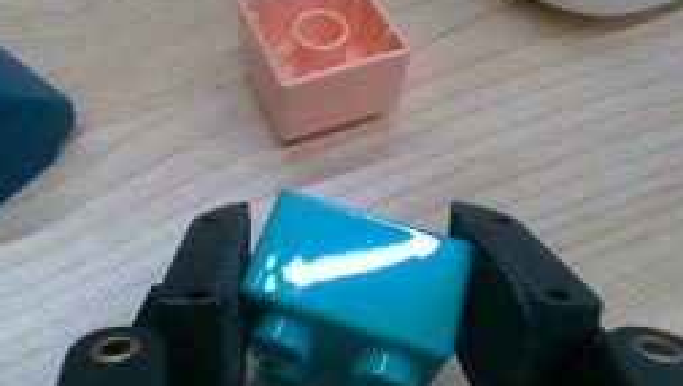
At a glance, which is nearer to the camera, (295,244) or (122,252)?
(295,244)

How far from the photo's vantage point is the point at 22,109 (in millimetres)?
122

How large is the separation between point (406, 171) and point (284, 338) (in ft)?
0.264

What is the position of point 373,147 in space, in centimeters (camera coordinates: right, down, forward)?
(0.8, -1.1, 15.1)

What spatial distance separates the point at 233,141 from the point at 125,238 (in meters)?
0.036

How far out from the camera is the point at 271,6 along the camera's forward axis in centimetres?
14.2

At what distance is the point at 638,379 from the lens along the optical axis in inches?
2.46

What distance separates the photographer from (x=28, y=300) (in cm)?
12.0

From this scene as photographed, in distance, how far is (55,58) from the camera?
157mm

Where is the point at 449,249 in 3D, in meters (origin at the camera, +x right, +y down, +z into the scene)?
(0.014, 0.008, 0.080)

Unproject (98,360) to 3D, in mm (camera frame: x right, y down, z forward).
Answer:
(-27, 19, 63)

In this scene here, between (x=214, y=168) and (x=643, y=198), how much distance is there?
0.105 meters

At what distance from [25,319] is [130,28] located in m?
0.089

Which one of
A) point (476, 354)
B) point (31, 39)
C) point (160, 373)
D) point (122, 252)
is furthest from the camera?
point (31, 39)

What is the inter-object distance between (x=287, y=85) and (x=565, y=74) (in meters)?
0.086

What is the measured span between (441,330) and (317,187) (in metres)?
0.073

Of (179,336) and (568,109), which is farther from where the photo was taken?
(568,109)

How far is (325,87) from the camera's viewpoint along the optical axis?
0.435 ft

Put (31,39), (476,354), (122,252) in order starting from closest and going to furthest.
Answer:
(476,354) < (122,252) < (31,39)

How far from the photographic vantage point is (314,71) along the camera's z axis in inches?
5.49

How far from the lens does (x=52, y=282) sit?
12.3cm

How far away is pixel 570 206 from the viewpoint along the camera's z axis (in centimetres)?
14.6

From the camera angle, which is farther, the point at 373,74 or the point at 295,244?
the point at 373,74
